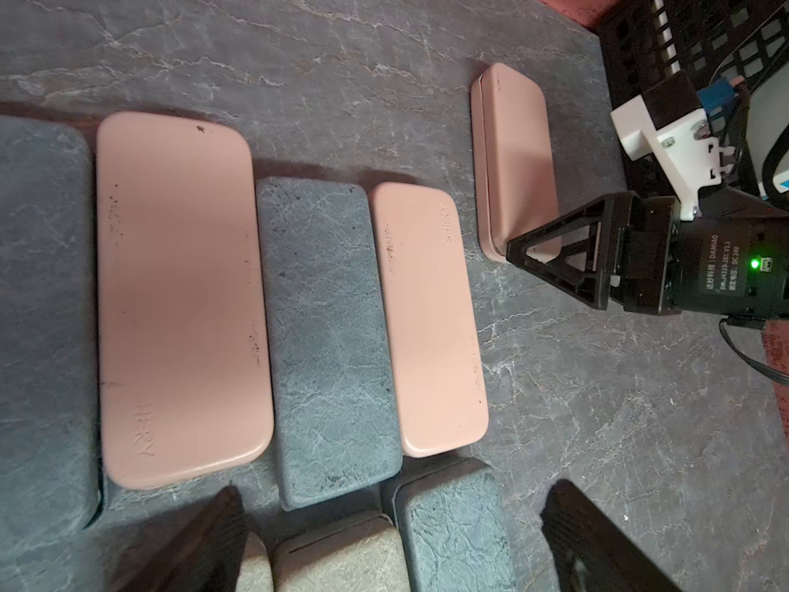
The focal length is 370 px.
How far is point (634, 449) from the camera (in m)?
0.357
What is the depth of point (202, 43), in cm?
23.5
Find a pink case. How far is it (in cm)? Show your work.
Location: (186, 390)
Edge pixels: (177, 117), (188, 477)
Apparent size = sqrt((188 - 177)^2 + (477 - 117)^2) = 360 px
Physical size ≈ 16.2 cm
Distance = focal length * physical size / apparent size = 370 * 16.2 / 360 = 16.6 cm
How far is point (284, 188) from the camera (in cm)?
20.5
